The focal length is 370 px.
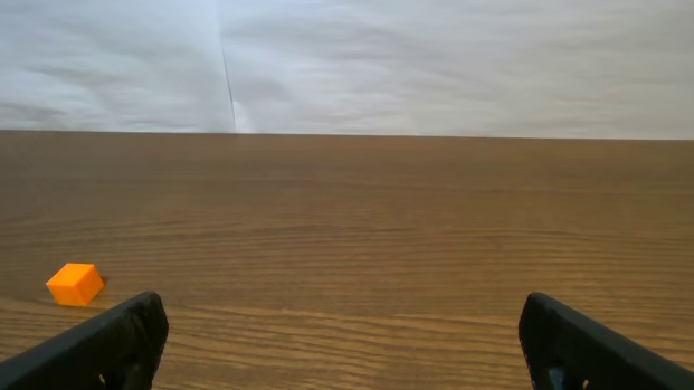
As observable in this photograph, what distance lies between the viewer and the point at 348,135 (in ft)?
2.097

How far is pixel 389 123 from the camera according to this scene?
0.626 meters

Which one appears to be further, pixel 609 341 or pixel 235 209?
pixel 235 209

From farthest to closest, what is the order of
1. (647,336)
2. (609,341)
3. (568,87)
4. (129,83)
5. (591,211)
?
1. (129,83)
2. (568,87)
3. (591,211)
4. (647,336)
5. (609,341)

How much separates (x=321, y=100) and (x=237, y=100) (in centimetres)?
14.3

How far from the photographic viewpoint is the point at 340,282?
344mm

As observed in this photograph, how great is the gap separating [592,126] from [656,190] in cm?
16.7

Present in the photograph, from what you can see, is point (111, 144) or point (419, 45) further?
point (111, 144)

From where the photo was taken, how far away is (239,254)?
0.379 m

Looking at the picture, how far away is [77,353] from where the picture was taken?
70 mm

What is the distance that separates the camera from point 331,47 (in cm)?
56.3

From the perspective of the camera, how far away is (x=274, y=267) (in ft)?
1.190

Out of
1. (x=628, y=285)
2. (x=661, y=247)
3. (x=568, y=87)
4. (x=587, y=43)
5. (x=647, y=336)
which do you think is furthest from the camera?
(x=568, y=87)

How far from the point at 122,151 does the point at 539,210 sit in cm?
62.5

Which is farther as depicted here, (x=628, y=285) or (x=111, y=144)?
(x=111, y=144)

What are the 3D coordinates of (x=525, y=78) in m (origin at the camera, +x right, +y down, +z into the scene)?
(0.278, -0.181, 0.572)

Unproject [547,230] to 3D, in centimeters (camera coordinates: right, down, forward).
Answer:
(22.4, 4.0, 41.0)

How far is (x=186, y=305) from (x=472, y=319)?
24.9 centimetres

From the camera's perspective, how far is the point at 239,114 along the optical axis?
2.073 ft

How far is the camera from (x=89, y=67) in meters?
0.604

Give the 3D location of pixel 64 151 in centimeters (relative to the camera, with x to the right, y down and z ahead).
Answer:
(-46.6, -7.2, 59.3)

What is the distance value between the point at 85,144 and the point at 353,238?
518mm

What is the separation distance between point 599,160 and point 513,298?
1.174ft
